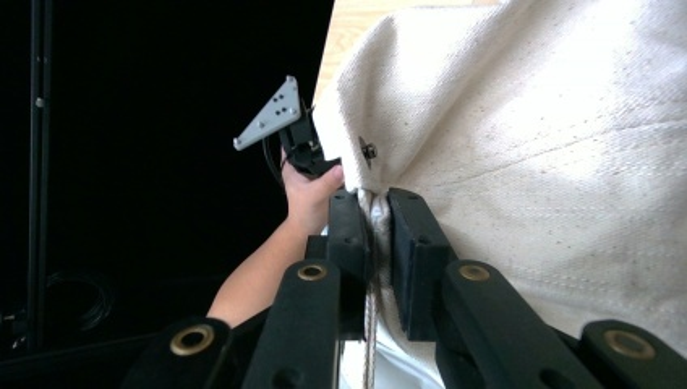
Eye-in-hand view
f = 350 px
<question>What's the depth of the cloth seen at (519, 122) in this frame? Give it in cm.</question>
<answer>Its depth is about 16.9 cm.</answer>
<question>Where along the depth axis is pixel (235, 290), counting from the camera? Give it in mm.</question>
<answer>Maybe 449 mm.</answer>
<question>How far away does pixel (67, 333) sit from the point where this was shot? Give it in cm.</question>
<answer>I'd estimate 114.0 cm.</answer>
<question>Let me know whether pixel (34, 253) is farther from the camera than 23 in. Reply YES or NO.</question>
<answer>YES</answer>
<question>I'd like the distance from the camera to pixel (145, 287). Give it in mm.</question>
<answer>Looks like 1289 mm.</answer>
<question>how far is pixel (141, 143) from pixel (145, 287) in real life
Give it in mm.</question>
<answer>~551 mm</answer>
